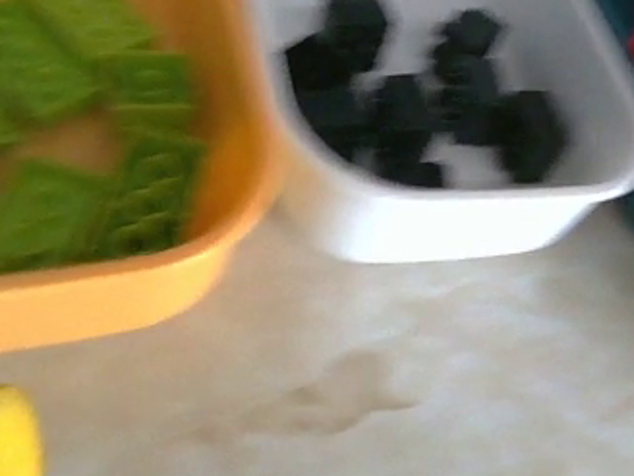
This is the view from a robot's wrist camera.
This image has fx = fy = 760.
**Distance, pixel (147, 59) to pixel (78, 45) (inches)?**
1.1 inches

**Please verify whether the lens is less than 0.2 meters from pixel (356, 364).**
no

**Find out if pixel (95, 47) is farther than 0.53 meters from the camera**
no

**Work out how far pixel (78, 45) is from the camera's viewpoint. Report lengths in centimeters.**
31.9 centimeters

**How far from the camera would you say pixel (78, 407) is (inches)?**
10.4 inches

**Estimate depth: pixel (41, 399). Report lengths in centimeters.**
26.4 centimeters

